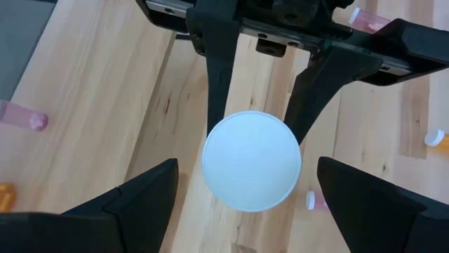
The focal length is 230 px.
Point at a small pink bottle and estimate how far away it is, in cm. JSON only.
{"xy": [17, 116], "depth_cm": 25.2}
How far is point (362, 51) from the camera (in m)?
0.123
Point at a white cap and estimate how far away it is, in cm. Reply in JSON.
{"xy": [251, 154], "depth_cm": 9.4}
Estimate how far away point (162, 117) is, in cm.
42.4
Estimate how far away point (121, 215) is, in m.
0.061
